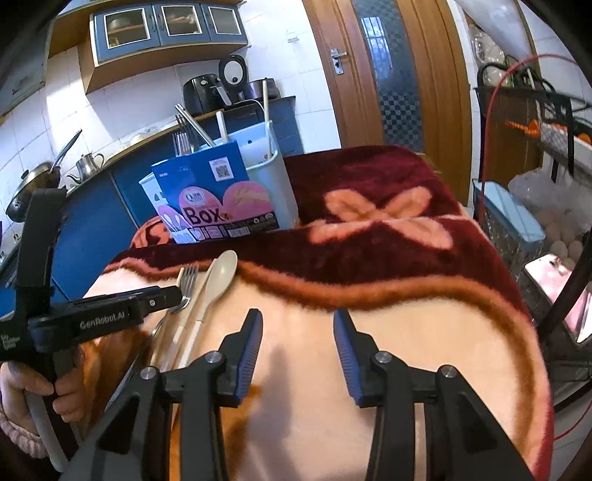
How far is the spot at pixel 368,85 from me, looking through this camera? Approx. 100.5 centimeters
What distance separates the spot at pixel 251,128 from the camera? Approx. 23.8 centimeters
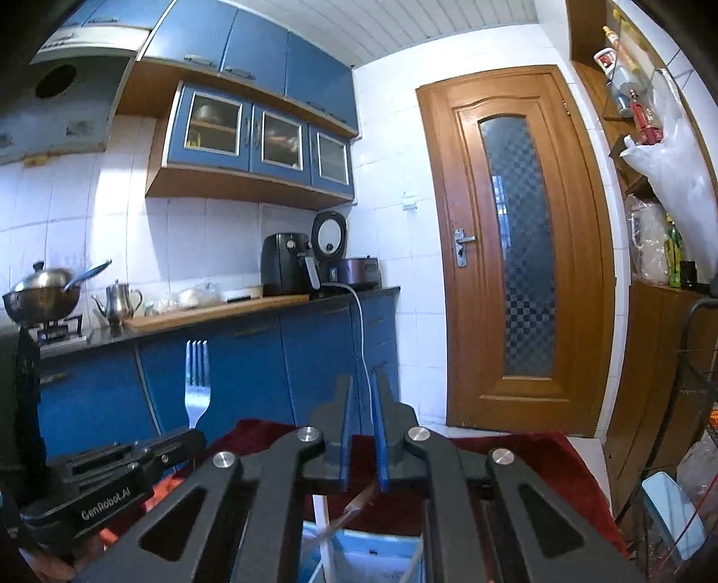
How far is the spot at pixel 419,226 from me, looking through this camera? Approx. 136.3 centimeters
What distance separates the spot at pixel 474,309 from the camera? Approx. 124.3 centimeters
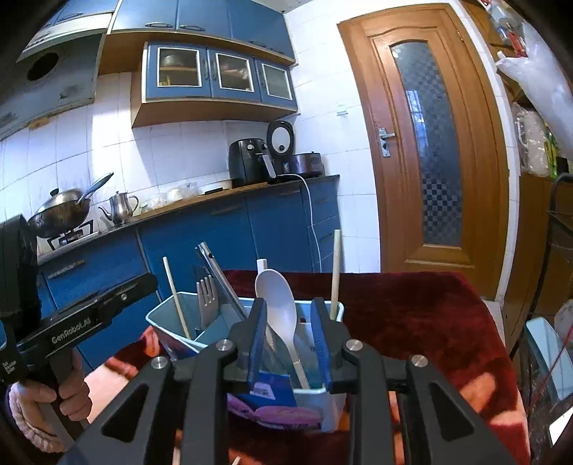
How far is the spot at pixel 116,258 from me, looking through this camera? Approx. 54.3 centimeters
What distance separates the spot at pixel 191,246 from the camera? Approx. 74.5 centimeters
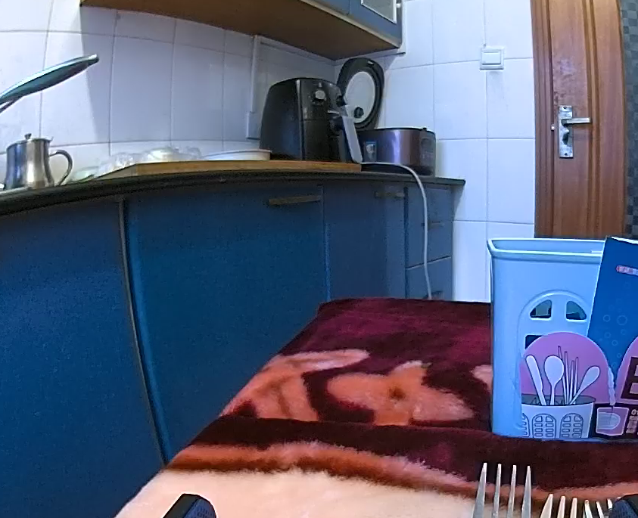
How far is the spot at pixel 546,427 from me, looking through this camera? Approx. 23.4 centimeters
What distance separates the spot at pixel 175,82 from the camera? Approx. 124.8 centimeters
